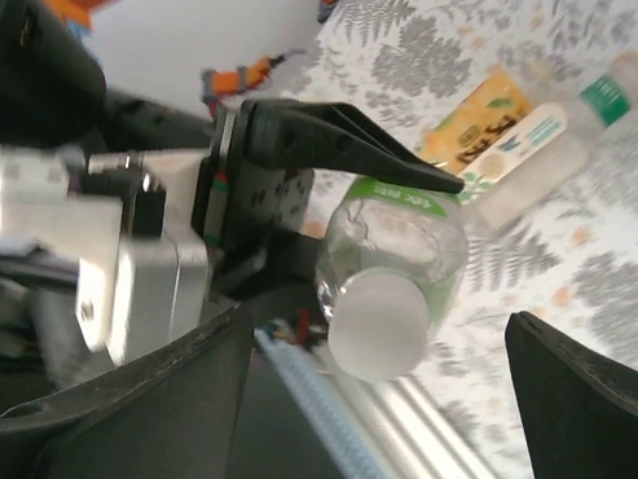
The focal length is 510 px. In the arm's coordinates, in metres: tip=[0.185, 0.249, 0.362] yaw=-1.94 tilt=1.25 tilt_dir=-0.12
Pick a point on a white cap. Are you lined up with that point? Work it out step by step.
White cap: at (379, 324)
Spot straight below the gripper: (401, 325)
Gap right in the picture ≈ -0.007 m
Gap up in the picture ≈ 0.001 m
Picture right, in the arm's axes = (cos(yaw), sin(yaw)) = (cos(-1.94), sin(-1.94)) = (-0.361, -0.933)
Picture up, in the arm's axes = (-sin(yaw), cos(yaw)) = (0.933, -0.361)
Move = gap right · picture right + gap up · picture up = -0.007 · (-0.361, -0.933) + 0.001 · (0.933, -0.361) = (0.003, 0.006) m
Target = tip + move = (0.185, 0.249) + (0.003, 0.006) = (0.188, 0.255) m
Length of the move = √(0.003² + 0.006²) = 0.007 m
Lined up (within 0.02 m)? 0.007 < 0.02, so yes
